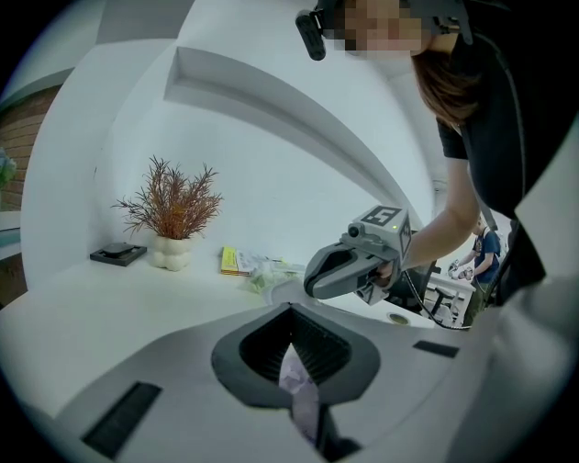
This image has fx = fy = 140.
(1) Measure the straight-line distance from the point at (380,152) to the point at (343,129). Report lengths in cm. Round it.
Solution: Close to 37cm.
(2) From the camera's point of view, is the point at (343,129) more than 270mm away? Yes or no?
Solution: Yes
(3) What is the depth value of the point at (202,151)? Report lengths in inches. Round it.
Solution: The point at (202,151) sits about 17in away.
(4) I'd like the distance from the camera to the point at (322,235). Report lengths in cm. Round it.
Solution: About 77cm from the camera.
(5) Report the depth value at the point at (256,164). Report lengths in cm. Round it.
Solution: It's roughly 54cm from the lens.
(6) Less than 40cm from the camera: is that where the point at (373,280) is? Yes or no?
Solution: Yes
